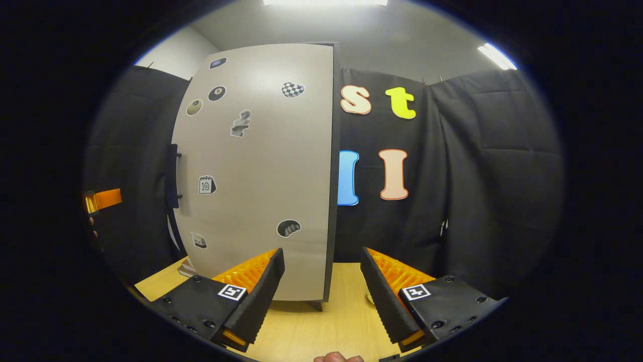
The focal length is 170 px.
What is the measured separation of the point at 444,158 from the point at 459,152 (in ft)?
0.362

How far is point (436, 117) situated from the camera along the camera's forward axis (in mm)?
749

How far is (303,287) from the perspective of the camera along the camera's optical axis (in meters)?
0.276

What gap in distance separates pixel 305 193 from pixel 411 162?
768 millimetres

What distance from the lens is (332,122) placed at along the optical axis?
0.847 ft

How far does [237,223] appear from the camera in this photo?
0.251 metres

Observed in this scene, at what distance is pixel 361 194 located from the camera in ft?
2.605

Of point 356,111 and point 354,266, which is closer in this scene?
point 354,266

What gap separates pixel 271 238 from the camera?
0.263 metres

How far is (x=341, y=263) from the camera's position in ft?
2.262

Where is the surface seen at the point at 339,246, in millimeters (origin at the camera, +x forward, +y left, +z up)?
(790, -88, -363)

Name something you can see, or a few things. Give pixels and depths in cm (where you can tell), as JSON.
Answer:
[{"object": "cabinet door", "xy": [261, 166], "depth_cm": 23.9}, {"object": "pale wooden table", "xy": [311, 327]}]

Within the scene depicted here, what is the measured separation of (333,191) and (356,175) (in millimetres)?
552

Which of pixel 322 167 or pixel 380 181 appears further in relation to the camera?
pixel 380 181

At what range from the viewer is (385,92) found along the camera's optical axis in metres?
0.826

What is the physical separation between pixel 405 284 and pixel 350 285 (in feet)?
1.880

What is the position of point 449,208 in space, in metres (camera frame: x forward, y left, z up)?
(0.635, -0.649, -0.137)
